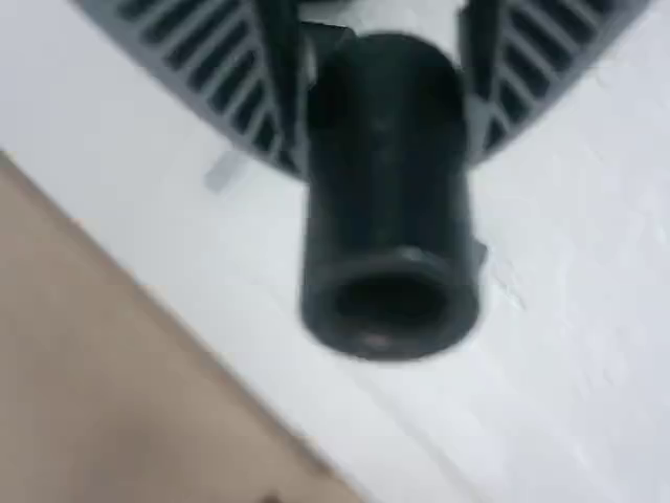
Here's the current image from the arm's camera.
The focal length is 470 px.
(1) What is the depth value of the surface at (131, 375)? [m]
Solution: 0.261
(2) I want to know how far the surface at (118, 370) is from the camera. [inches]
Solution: 10.2
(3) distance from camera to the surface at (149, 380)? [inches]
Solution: 10.3
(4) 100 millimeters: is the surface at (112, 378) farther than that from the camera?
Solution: Yes
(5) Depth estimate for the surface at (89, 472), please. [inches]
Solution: 10.1
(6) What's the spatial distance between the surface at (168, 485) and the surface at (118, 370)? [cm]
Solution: 7.0
